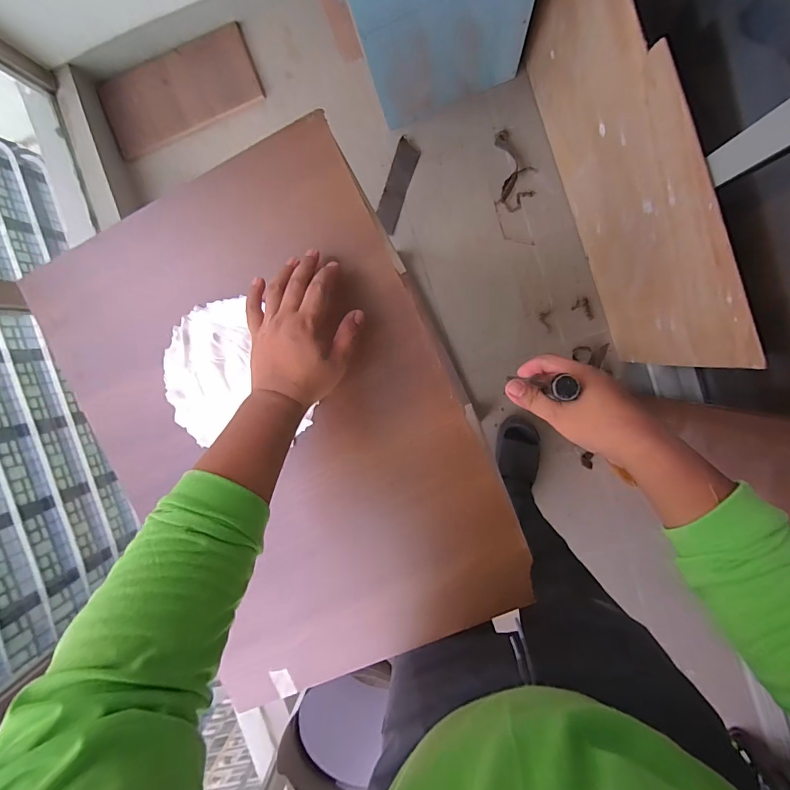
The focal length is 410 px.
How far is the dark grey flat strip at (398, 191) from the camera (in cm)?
111.9
